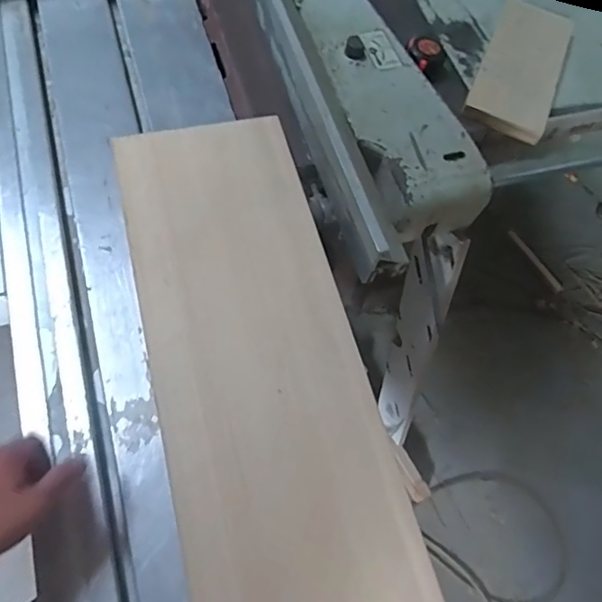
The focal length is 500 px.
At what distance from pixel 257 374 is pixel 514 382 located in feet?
4.937

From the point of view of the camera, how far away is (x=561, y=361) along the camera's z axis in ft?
5.815

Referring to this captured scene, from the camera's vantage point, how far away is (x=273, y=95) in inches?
32.51

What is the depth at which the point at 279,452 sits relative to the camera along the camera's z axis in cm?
56.5

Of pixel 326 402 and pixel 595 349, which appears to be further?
pixel 595 349

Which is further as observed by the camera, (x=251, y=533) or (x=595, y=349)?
(x=595, y=349)

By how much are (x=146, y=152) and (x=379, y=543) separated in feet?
1.891

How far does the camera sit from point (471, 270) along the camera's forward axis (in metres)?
2.091

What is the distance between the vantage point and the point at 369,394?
59.3cm

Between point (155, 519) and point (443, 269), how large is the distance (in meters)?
0.619

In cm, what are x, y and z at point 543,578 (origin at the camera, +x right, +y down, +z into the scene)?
(66.5, 75.9, 138.9)

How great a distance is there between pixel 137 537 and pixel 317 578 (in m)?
0.197

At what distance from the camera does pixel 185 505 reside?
1.740ft

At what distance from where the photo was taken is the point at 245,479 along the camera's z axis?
553 millimetres

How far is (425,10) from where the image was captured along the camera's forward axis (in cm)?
98.7

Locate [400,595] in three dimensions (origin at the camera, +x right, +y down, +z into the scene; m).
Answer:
(0.101, 0.298, 0.513)

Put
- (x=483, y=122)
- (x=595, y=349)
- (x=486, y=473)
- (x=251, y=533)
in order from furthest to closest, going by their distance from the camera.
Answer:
(x=595, y=349) > (x=486, y=473) > (x=483, y=122) > (x=251, y=533)

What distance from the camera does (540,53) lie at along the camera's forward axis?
948mm

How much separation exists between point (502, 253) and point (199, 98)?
1.544 meters

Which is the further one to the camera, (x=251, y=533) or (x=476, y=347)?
(x=476, y=347)

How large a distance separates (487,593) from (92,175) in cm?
146.9

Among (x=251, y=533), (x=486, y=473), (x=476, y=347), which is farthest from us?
(x=476, y=347)

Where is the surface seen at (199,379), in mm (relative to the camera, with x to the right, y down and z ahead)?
(-116, 90, 572)
